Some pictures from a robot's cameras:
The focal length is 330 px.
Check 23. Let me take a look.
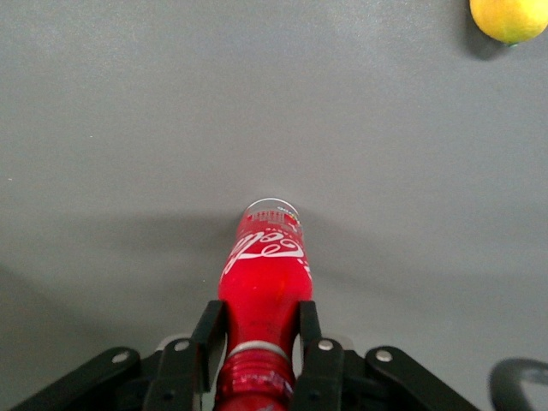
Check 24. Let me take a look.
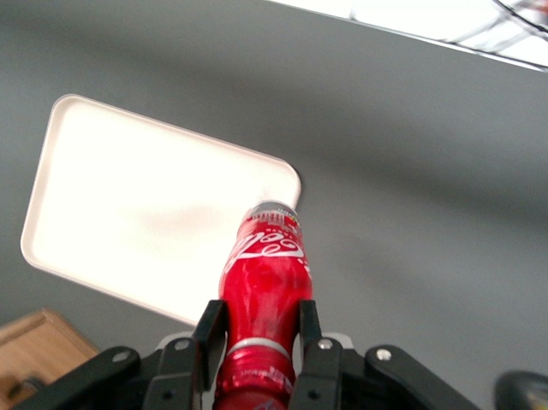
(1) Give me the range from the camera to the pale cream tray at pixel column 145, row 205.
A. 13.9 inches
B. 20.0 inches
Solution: B
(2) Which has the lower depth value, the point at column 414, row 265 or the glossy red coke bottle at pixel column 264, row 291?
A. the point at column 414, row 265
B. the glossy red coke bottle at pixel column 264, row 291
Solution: B
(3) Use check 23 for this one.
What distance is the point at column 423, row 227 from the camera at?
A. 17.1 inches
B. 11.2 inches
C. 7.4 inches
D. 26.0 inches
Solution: B
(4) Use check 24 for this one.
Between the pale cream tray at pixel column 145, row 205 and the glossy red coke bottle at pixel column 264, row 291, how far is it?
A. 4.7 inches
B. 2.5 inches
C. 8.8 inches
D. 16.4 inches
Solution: D
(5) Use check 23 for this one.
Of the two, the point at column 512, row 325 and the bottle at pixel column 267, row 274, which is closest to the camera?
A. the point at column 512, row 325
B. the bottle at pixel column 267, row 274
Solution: B
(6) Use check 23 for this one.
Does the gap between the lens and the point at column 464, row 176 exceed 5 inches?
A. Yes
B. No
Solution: A
